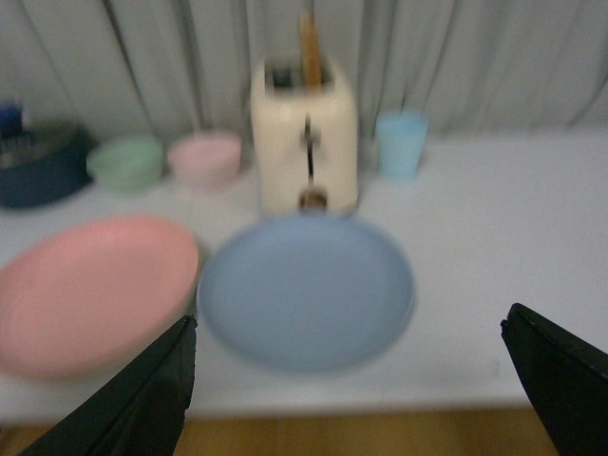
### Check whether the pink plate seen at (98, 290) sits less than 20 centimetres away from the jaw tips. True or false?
false

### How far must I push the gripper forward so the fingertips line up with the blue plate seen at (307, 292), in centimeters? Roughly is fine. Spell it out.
twenty-five centimetres

